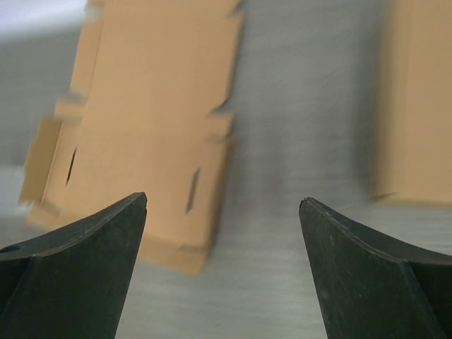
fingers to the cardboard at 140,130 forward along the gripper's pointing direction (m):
0.19
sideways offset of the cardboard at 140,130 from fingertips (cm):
11 left
